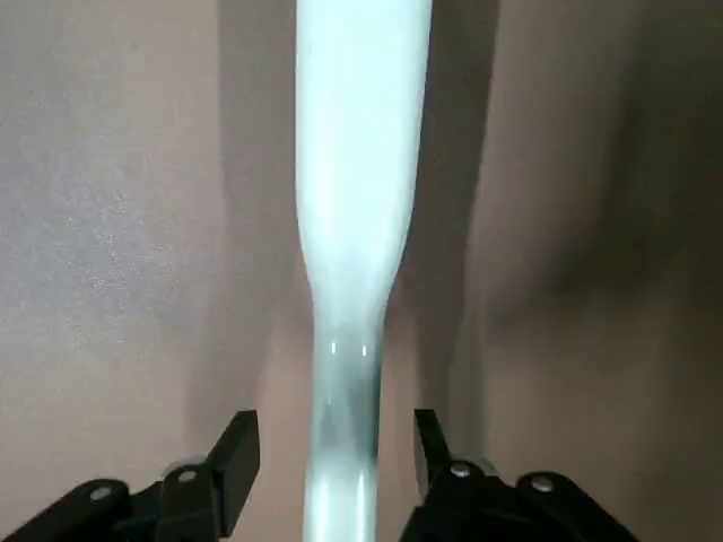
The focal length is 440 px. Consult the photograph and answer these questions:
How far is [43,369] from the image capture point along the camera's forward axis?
20.7 cm

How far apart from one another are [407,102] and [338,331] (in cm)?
7.6

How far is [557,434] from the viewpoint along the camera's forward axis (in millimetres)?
221

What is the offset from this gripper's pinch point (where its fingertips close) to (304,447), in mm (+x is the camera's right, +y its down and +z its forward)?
(-21, 34, 65)

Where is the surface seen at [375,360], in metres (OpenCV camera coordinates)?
(0.004, 0.030, 0.147)

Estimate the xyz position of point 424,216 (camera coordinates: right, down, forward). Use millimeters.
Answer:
(27, -25, 192)

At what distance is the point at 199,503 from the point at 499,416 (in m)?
0.163

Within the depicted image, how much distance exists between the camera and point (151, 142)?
18.3cm

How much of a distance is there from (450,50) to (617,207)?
100mm

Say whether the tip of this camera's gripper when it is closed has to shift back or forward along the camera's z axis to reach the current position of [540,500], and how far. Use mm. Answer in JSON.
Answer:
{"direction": "back", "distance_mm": 63}

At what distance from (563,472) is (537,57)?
7.94 inches

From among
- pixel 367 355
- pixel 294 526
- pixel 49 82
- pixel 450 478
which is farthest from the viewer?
pixel 294 526

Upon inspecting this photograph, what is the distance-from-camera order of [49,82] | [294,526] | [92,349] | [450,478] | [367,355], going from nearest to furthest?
[450,478]
[367,355]
[49,82]
[92,349]
[294,526]

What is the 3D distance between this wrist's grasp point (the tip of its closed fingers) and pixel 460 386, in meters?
0.080

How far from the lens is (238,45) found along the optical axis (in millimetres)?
174

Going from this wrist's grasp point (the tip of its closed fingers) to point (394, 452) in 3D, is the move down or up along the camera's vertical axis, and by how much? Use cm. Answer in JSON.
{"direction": "down", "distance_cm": 3.7}

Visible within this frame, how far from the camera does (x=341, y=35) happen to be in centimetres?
12.8

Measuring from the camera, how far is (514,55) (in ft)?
0.579

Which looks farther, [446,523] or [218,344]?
[218,344]

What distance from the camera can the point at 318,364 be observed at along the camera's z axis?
149 millimetres

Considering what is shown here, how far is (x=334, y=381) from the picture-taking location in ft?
0.477

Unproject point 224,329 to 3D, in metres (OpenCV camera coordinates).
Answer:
(-0.065, 0.026, 0.204)

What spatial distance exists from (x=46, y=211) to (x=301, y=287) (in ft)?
0.377

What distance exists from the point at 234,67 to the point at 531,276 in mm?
156

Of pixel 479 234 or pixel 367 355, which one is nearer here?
pixel 367 355

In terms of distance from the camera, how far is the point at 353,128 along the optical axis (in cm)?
13.3
